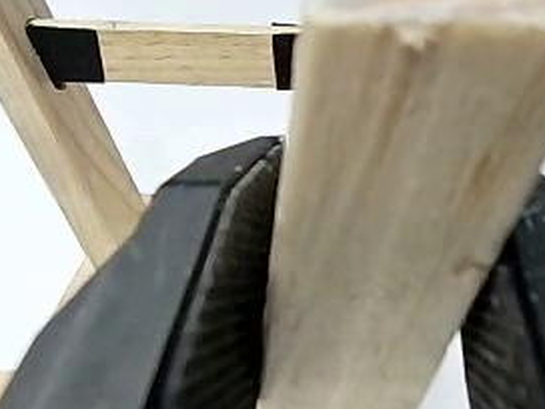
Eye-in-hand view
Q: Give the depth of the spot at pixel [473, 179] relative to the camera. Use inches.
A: Around 2.3 in.
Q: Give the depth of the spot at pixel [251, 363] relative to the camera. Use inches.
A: Around 3.2 in.
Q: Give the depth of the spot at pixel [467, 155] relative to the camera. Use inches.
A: Around 2.3 in.
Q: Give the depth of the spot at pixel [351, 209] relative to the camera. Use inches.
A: Around 2.5 in.
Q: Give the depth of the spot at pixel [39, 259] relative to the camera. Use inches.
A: Around 14.7 in.
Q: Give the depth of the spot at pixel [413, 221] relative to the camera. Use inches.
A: Around 2.5 in.
